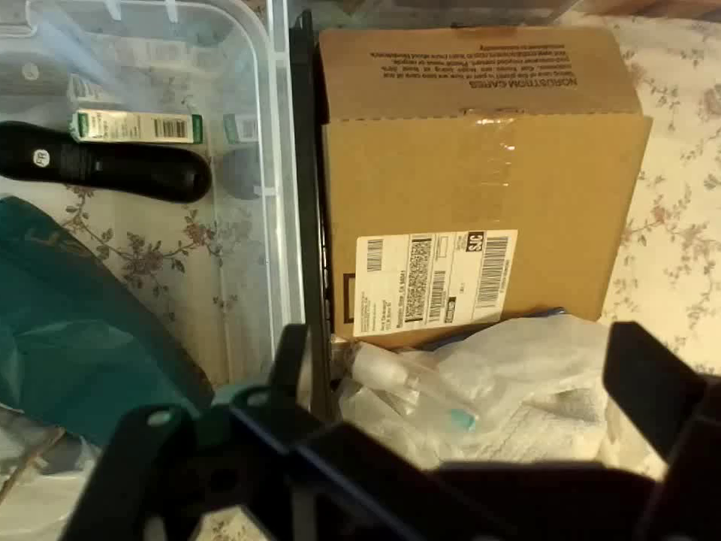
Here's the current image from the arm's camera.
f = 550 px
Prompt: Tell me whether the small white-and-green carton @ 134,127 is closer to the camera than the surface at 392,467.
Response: no

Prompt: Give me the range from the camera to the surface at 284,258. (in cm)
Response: approx. 42.5 cm

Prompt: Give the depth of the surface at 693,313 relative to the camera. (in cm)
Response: approx. 69.6 cm

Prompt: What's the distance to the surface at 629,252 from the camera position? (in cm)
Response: approx. 67.0 cm

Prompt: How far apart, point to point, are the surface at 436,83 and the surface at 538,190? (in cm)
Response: approx. 13.1 cm

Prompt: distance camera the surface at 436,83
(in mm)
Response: approx. 467 mm

